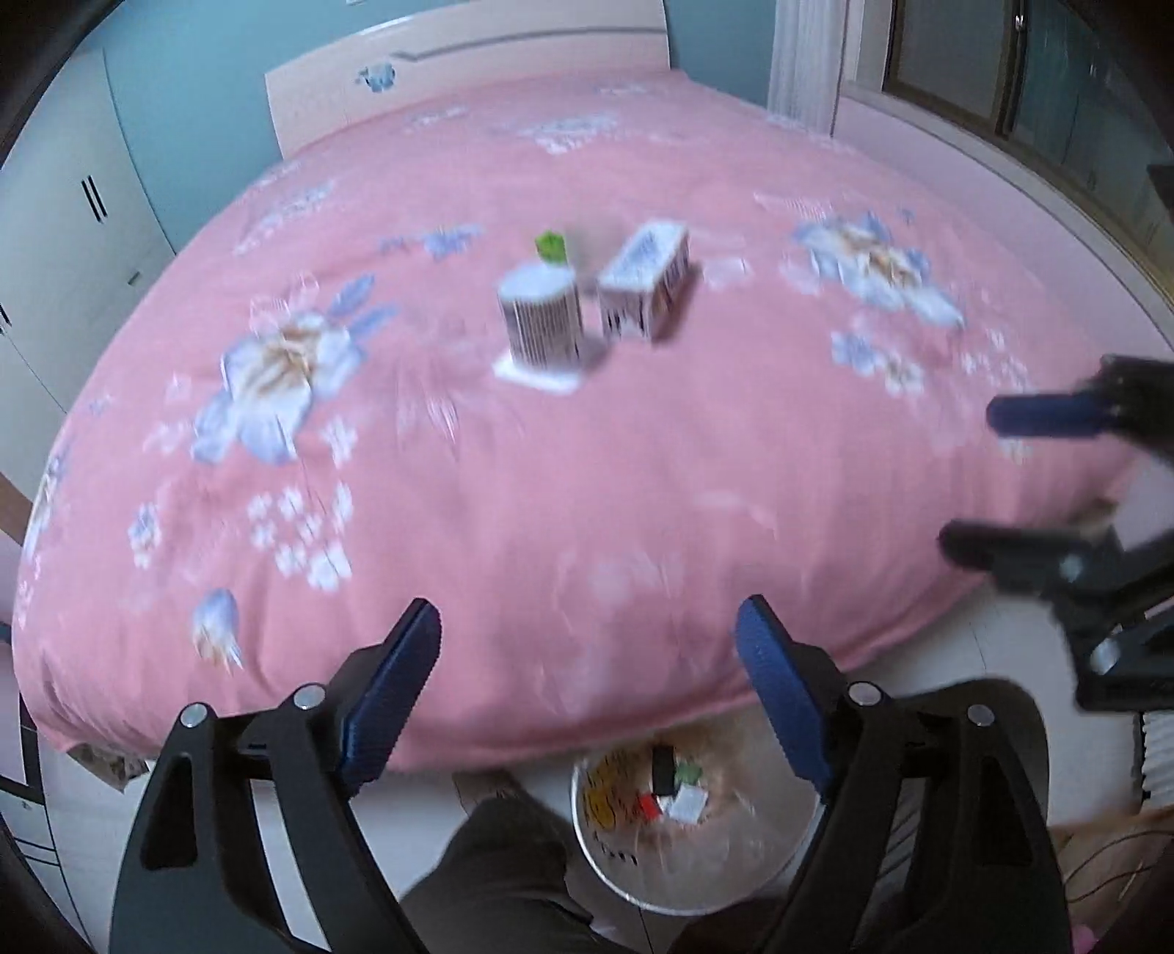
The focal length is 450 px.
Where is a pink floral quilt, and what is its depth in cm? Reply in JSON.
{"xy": [513, 478], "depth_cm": 24.2}
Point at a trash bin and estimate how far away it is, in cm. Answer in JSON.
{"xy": [608, 843], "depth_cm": 37.9}
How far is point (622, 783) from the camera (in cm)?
54.3
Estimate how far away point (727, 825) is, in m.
0.477
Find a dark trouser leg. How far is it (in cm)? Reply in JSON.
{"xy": [499, 865], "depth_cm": 31.8}
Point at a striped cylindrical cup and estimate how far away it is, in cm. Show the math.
Location: (541, 323)
Edge pixels: (505, 324), (581, 312)
Span in pixels = √((581 - 505)² + (324 - 312)²) = 77 px
Actual span ≈ 4.6 cm
Depth = focal length × actual span / span in pixels = 450 × 4.6 / 77 = 26.9 cm
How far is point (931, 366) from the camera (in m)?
0.288
